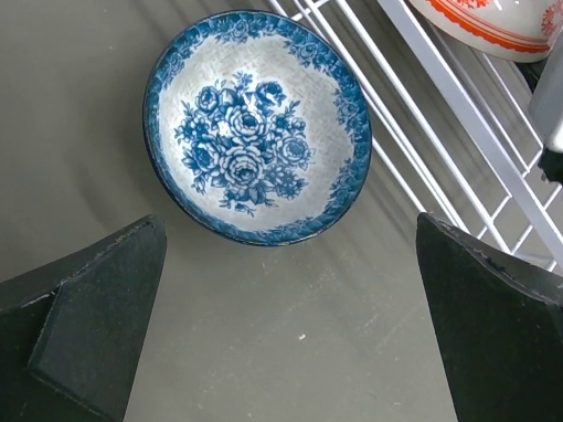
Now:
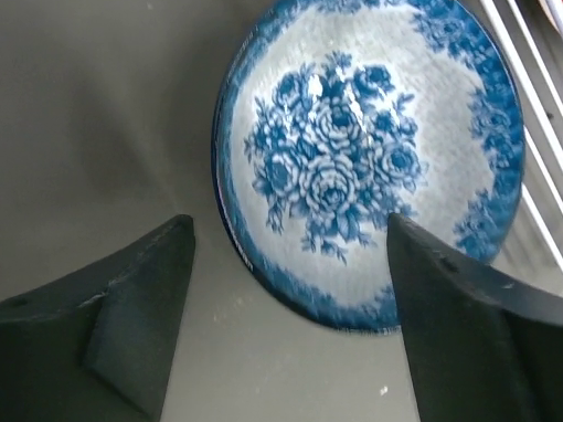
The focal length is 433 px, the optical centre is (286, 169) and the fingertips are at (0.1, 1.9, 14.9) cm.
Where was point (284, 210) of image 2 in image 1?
[207, 180]
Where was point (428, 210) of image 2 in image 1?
[316, 180]
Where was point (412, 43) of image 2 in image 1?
[290, 63]
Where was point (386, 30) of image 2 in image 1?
[270, 54]
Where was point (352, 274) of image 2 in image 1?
[257, 222]
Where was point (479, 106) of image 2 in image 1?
[340, 101]
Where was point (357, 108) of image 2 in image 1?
[260, 113]
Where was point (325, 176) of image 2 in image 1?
[239, 160]
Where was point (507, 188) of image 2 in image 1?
[361, 153]
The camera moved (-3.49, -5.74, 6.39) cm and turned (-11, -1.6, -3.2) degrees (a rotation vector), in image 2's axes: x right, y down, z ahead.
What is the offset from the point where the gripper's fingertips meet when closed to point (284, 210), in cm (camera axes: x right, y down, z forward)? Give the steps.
Same point in image 1: (207, 180)
Lens distortion: small
Corrected for the turn = (207, 180) rotated by (11, 1.6, 3.2) degrees = (220, 92)
Shift in y = 92 − 210 = -118 px
Pixels from centre = 92 − 169 = -77 px
Depth = (focal length × move down − pixels from centre × move ahead) / shift = (433 × (-5.74) − (-77) × 6.39) / (-118) = (-2485.42 − (-492.03)) / (-118) = -1993.39 / (-118) = 16.9 cm
Right of the camera = (x − centre x) × depth / focal length = (284 − 286) × 16.9 / 433 = -0.1 cm
Down from the camera = (y − centre y) × depth / focal length = (210 − 169) × 16.9 / 433 = 1.6 cm
Offset = (right, down, depth) − fingertips = (-0.1, 1.6, 16.9) − (0.1, 1.9, 14.9) = (-0.2, -0.3, 2.0) cm
Would closing now pinch that exact spot? no
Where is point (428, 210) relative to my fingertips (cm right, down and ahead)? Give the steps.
Same point in image 1: (316, 180)
Lens distortion: small
Corrected for the turn = (316, 180) rotated by (11, 1.6, 3.2) degrees = (330, 98)
Shift in y = 98 − 210 = -112 px
Pixels from centre = 98 − 169 = -71 px
Depth = (focal length × move down − pixels from centre × move ahead) / shift = (433 × (-5.74) − (-71) × 6.39) / (-112) = (-2485.42 − (-453.69)) / (-112) = -2031.73 / (-112) = 18.1 cm
Right of the camera = (x − centre x) × depth / focal length = (428 − 286) × 18.1 / 433 = 5.9 cm
Down from the camera = (y − centre y) × depth / focal length = (210 − 169) × 18.1 / 433 = 1.7 cm
Offset = (right, down, depth) − fingertips = (5.9, 1.7, 18.1) − (0.1, 1.9, 14.9) = (5.8, -0.2, 3.2) cm
Would closing now pinch that exact spot? no
